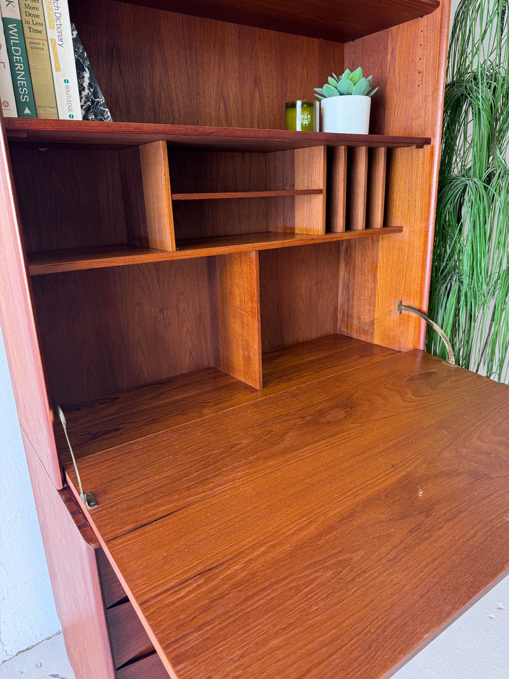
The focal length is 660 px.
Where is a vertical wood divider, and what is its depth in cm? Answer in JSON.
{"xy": [238, 315], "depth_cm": 137.6}
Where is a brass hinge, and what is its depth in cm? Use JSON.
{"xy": [82, 494], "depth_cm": 102.8}
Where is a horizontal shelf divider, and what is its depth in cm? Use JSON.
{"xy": [187, 135], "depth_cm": 108.2}
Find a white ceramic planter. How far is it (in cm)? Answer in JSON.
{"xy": [345, 114], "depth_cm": 134.8}
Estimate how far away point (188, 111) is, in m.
1.34
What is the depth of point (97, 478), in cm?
108.2
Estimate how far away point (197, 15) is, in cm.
130.5
